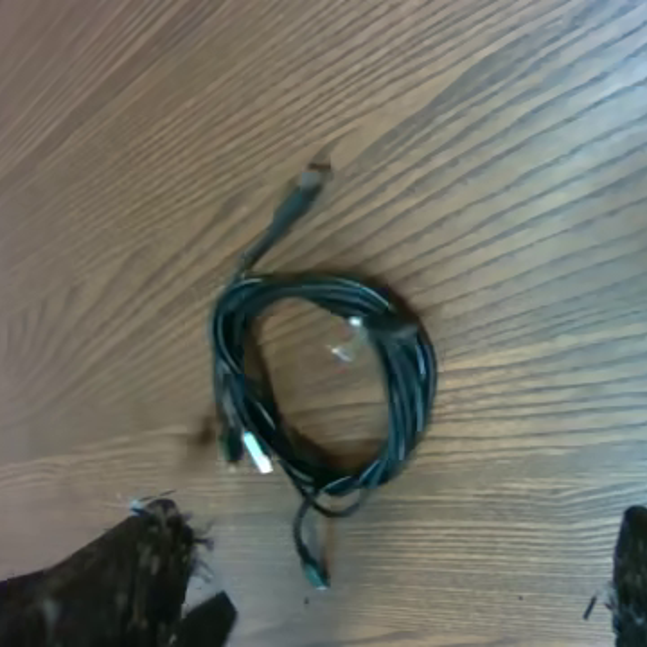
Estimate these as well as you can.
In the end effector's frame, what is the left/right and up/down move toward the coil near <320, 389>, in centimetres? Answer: left 5.3 centimeters, down 10.2 centimeters
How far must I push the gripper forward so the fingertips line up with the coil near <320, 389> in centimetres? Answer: approximately 21.4 centimeters
